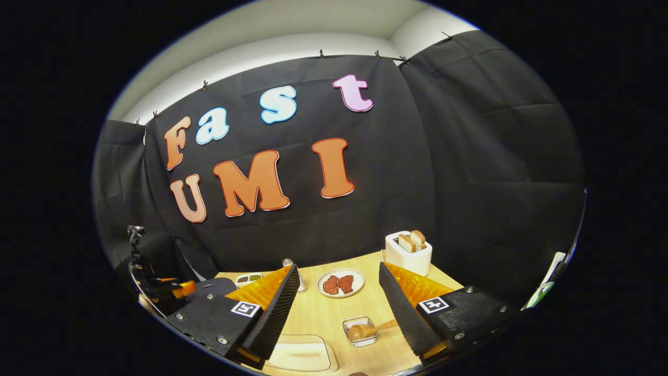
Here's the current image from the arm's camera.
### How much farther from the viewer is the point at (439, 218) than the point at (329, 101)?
113 millimeters

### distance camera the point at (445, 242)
788 millimeters

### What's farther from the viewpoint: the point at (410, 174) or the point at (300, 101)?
the point at (410, 174)

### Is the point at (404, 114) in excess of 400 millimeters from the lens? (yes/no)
yes

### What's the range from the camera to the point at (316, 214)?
797 millimeters

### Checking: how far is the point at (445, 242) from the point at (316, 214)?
772 millimeters

